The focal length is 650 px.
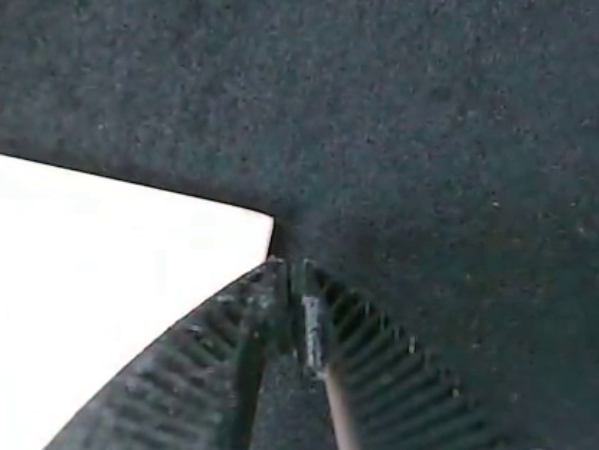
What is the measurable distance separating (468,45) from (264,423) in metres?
0.093

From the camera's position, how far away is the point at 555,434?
145mm

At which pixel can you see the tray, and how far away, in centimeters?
(65, 276), 14.4 centimeters

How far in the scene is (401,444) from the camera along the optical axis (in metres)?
0.090

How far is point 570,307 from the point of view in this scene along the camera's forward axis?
0.142 metres

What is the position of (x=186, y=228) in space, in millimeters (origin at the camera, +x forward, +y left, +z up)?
(142, 24, -1)

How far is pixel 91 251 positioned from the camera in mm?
143

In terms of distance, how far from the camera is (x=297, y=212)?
0.141 m

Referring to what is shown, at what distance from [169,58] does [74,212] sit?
38 mm

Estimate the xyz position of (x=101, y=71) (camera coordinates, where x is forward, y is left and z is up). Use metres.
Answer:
(0.139, 0.041, 0.032)

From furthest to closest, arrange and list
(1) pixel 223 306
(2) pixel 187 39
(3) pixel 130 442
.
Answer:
(2) pixel 187 39, (1) pixel 223 306, (3) pixel 130 442

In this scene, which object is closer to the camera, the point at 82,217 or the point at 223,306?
the point at 223,306

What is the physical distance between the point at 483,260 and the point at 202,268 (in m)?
0.061

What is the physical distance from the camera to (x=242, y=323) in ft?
0.367

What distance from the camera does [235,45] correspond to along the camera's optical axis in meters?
0.137

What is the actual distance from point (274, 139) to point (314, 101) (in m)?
0.012

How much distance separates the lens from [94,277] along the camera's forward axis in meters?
0.144

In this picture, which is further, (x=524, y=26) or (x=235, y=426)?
(x=524, y=26)
